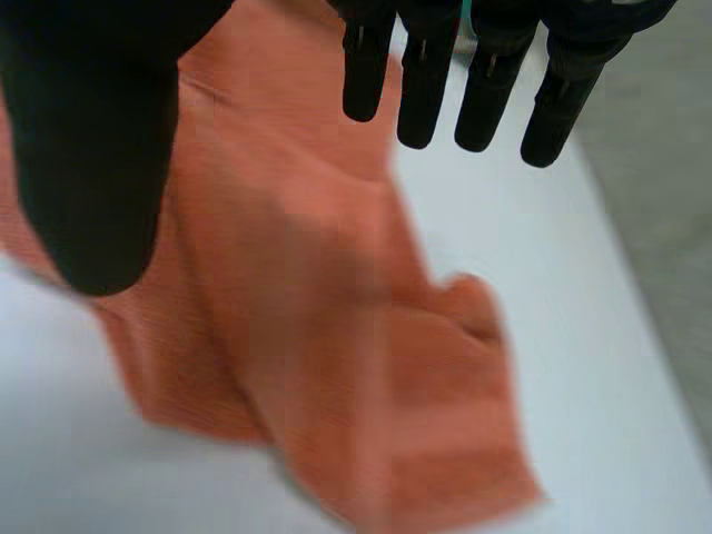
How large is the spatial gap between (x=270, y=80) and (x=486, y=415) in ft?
0.95

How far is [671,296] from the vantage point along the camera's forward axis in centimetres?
56.8

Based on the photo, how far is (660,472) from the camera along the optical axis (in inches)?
18.32

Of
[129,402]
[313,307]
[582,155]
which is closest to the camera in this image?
[129,402]

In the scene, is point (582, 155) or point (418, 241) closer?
point (418, 241)

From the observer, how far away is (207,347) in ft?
0.74

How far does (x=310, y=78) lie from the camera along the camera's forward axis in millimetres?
354

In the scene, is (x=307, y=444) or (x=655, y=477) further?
(x=655, y=477)

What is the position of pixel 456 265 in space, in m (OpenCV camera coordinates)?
(0.091, 0.002, 0.382)

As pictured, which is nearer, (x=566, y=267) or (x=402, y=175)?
(x=402, y=175)

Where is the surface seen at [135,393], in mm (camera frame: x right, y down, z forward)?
(-102, 61, 205)

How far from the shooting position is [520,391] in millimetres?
366

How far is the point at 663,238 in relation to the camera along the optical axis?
22.91 inches

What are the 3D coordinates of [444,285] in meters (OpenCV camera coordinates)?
(0.075, 0.018, 0.356)

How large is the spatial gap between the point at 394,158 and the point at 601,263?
37.7 centimetres

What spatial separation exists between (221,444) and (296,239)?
0.417ft

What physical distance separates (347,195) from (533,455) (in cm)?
25.0

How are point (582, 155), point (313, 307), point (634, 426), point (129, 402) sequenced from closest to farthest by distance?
point (129, 402)
point (313, 307)
point (634, 426)
point (582, 155)

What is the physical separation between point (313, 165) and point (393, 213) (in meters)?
0.07

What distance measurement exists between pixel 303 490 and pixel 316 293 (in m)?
0.11

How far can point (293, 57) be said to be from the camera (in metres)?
0.35

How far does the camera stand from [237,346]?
0.23 metres

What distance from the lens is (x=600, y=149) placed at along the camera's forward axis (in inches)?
26.19
